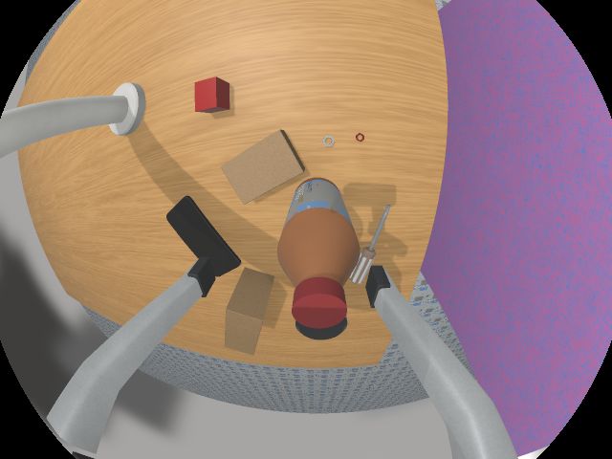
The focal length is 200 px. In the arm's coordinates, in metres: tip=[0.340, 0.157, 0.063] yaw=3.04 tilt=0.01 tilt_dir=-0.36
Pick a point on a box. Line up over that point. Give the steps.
Box: at (263, 166)
Going straight down, the gripper lands at: (296, 225)
Offset right in the image ≈ -0.046 m
Offset up in the image ≈ 0.024 m
Image right, in the arm's axes = (cos(yaw), sin(yaw)) = (cos(3.04), sin(3.04)) = (-0.995, 0.101)
Image up, in the arm's axes = (-sin(yaw), cos(yaw)) = (-0.101, -0.995)
Move = offset right × image right + offset up × image up = -0.046 × (-0.995, 0.101) + 0.024 × (-0.101, -0.995) = (0.043, -0.029) m
New position = tip + move = (0.340, 0.157) + (0.043, -0.029) = (0.383, 0.128) m
Distance to move = √(0.043² + (-0.029)²) = 0.052 m
Lined up already (within 0.02 m)? 0.052 ≥ 0.02, so no
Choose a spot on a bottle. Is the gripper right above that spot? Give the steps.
Bottle: at (318, 252)
Going straight down, the gripper lands at: (296, 225)
Offset right in the image ≈ 0.016 m
Offset up in the image ≈ -0.007 m
Image right, in the arm's axes = (cos(yaw), sin(yaw)) = (cos(3.04), sin(3.04)) = (-0.995, 0.101)
Image up, in the arm's axes = (-sin(yaw), cos(yaw)) = (-0.101, -0.995)
Move = offset right × image right + offset up × image up = 0.016 × (-0.995, 0.101) + (-0.007) × (-0.101, -0.995) = (-0.015, 0.009) m
New position = tip + move = (0.340, 0.157) + (-0.015, 0.009) = (0.325, 0.166) m
Distance to move = √((-0.015)² + 0.009²) = 0.017 m
Lined up (within 0.02 m)? 0.017 < 0.02, so yes
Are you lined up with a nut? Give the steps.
Nut: at (330, 138)
Going straight down, the gripper lands at: (296, 225)
Offset right in the image ≈ 0.029 m
Offset up in the image ≈ 0.056 m
Image right, in the arm's axes = (cos(yaw), sin(yaw)) = (cos(3.04), sin(3.04)) = (-0.995, 0.101)
Image up, in the arm's axes = (-sin(yaw), cos(yaw)) = (-0.101, -0.995)
Move = offset right × image right + offset up × image up = 0.029 × (-0.995, 0.101) + 0.056 × (-0.101, -0.995) = (-0.035, -0.053) m
New position = tip + move = (0.340, 0.157) + (-0.035, -0.053) = (0.305, 0.104) m
Distance to move = √((-0.035)² + (-0.053)²) = 0.064 m
Lined up (within 0.02 m)? 0.064 ≥ 0.02, so no
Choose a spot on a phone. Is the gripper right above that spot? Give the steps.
Phone: at (202, 236)
Going straight down, the gripper lands at: (296, 225)
Offset right in the image ≈ -0.161 m
Offset up in the image ≈ -0.084 m
Image right, in the arm's axes = (cos(yaw), sin(yaw)) = (cos(3.04), sin(3.04)) = (-0.995, 0.101)
Image up, in the arm's axes = (-sin(yaw), cos(yaw)) = (-0.101, -0.995)
Move = offset right × image right + offset up × image up = -0.161 × (-0.995, 0.101) + (-0.084) × (-0.101, -0.995) = (0.169, 0.067) m
New position = tip + move = (0.340, 0.157) + (0.169, 0.067) = (0.509, 0.224) m
Distance to move = √(0.169² + 0.067²) = 0.182 m
Lined up (within 0.02 m)? 0.182 ≥ 0.02, so no
